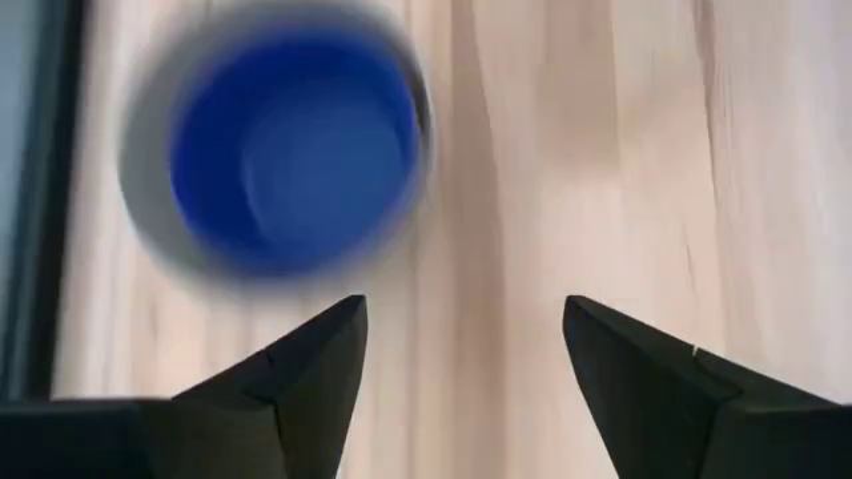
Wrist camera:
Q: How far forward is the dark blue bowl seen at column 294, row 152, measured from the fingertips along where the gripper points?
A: Approx. 15.4 cm.
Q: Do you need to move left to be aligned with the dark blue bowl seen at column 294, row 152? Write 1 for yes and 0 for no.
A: 1
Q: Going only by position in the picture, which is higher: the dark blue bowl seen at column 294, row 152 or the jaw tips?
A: The dark blue bowl seen at column 294, row 152.
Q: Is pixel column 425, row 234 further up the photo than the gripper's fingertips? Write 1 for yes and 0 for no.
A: 1.
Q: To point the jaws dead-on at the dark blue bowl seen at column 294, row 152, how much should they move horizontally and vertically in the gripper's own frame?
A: 8.8 cm to the left, then 2.0 cm up.
